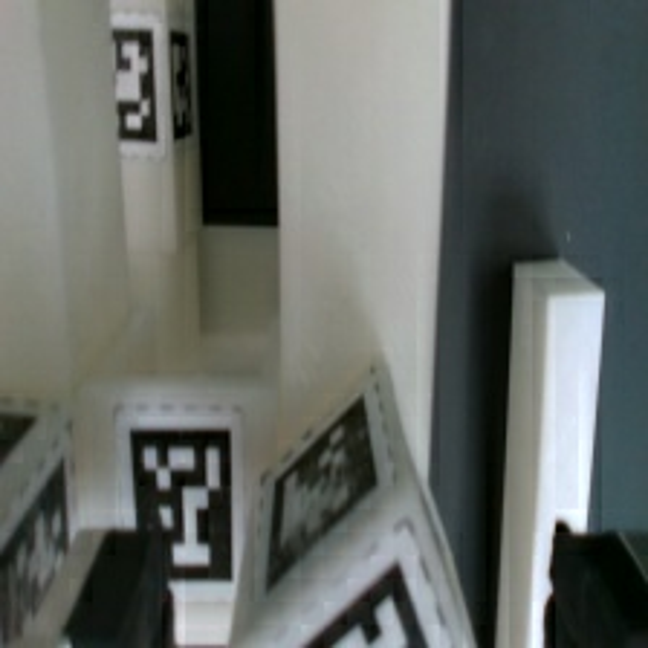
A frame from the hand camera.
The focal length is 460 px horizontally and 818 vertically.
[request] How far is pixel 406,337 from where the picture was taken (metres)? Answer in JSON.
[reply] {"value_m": 0.091}
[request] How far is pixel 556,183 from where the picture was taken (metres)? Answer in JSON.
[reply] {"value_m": 0.189}
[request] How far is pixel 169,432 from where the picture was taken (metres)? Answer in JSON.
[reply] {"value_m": 0.094}
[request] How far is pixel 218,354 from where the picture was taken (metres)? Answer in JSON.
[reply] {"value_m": 0.184}
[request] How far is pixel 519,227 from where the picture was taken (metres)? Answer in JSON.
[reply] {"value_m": 0.191}
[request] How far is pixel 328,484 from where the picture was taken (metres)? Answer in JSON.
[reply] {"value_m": 0.078}
